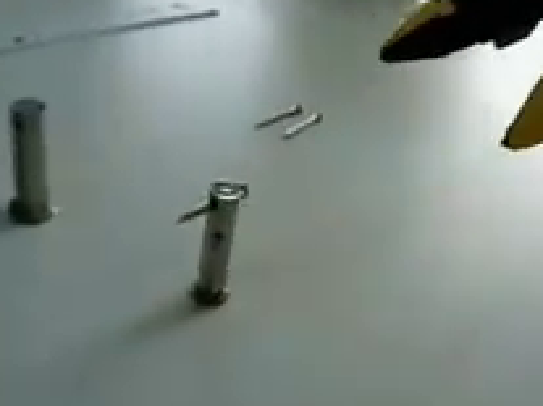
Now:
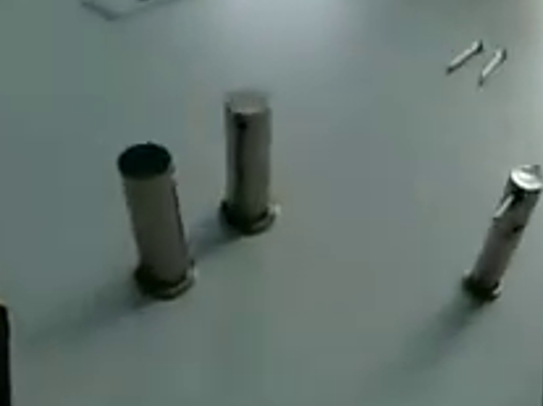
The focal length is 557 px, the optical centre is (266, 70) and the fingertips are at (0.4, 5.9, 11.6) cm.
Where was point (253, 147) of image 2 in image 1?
[29, 147]
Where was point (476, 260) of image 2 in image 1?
[198, 269]
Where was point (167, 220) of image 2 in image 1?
out of view
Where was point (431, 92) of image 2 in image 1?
[235, 142]
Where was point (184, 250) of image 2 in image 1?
out of view
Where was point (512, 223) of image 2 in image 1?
[215, 232]
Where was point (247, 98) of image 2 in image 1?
[27, 103]
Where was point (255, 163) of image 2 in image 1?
[32, 161]
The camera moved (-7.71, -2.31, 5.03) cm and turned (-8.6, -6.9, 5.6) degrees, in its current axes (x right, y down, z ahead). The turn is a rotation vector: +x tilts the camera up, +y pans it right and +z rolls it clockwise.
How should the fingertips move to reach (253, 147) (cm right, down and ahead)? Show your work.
In image 1: (29, 147)
Lens distortion: too large to triangulate
Depth: about 22.0 cm
Right of the camera = (x - centre x) * depth / focal length = (253 - 266) * 22.0 / 557 = -0.5 cm
Down from the camera = (y - centre y) * depth / focal length = (147 - 70) * 22.0 / 557 = 3.0 cm
From the fingertips = (right, down, depth) - fingertips = (-0.5, 3.0, 22.0) - (0.4, 5.9, 11.6) = (-0.9, -2.9, 10.4) cm
Is that point where the fingertips would close? no
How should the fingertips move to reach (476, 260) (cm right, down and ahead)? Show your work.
In image 1: (198, 269)
Lens distortion: too large to triangulate
Depth: about 20.6 cm
Right of the camera: about 8.5 cm
Down from the camera: about 7.7 cm
From the fingertips = (right, down, depth) - fingertips = (8.5, 7.7, 20.6) - (0.4, 5.9, 11.6) = (8.1, 1.8, 9.0) cm
Is that point where the fingertips would close? no
